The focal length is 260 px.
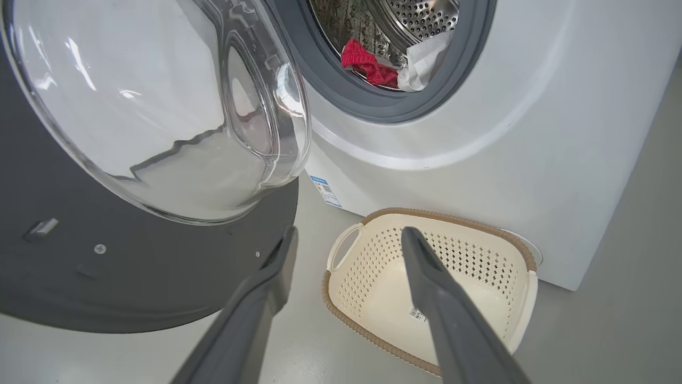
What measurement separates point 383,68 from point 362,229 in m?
0.29

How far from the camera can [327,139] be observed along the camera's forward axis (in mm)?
513

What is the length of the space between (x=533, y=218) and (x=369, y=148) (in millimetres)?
267

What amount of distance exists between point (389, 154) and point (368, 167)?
54mm

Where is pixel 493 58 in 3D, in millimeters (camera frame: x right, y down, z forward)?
(151, -129, 250)

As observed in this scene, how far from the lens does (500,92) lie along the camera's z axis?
0.27 meters

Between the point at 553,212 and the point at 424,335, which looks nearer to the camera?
the point at 553,212

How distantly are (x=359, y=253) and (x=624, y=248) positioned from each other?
1.449ft

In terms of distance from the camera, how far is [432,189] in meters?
0.42

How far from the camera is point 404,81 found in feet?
1.37

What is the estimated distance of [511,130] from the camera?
27.1 centimetres

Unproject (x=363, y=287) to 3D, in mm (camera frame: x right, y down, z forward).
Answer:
(48, 184, 501)

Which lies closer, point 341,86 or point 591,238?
point 591,238

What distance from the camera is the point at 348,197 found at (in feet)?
2.14

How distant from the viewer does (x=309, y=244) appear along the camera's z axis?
704 millimetres

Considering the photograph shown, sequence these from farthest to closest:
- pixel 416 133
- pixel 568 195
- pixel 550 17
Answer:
pixel 416 133 > pixel 568 195 > pixel 550 17

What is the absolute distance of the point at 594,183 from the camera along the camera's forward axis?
0.25 m

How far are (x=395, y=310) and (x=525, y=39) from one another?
440 millimetres

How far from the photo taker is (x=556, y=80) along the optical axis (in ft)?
0.70

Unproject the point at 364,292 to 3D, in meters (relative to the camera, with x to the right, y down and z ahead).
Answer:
(0.050, 0.194, 0.503)

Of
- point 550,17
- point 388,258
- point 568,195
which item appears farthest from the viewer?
point 388,258

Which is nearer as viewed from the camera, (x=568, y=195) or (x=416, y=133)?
(x=568, y=195)

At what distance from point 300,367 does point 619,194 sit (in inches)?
20.70
